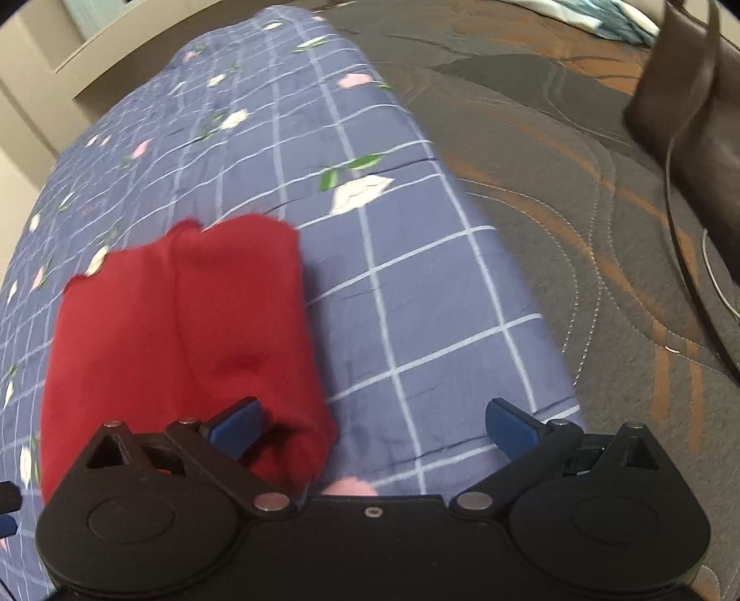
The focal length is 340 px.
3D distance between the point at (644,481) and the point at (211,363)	19cm
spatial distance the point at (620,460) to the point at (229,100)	58cm
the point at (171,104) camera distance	51cm
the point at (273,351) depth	18cm
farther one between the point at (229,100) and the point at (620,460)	The point at (229,100)
